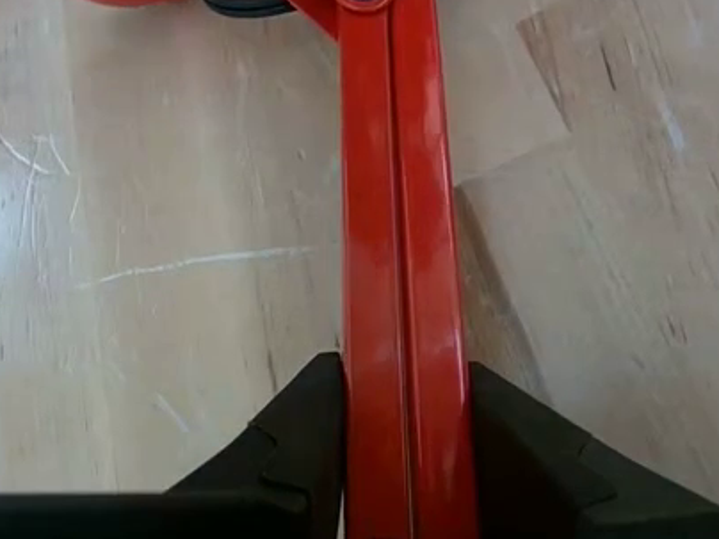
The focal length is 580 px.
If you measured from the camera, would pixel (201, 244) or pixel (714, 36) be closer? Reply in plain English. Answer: Comparing pixel (201, 244) with pixel (714, 36), the nearer to the camera is pixel (714, 36).
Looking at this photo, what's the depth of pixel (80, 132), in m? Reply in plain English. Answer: Pixel (80, 132) sits 0.194 m from the camera.
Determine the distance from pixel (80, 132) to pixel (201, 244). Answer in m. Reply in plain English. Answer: distance from pixel (80, 132) to pixel (201, 244) is roughly 0.073 m
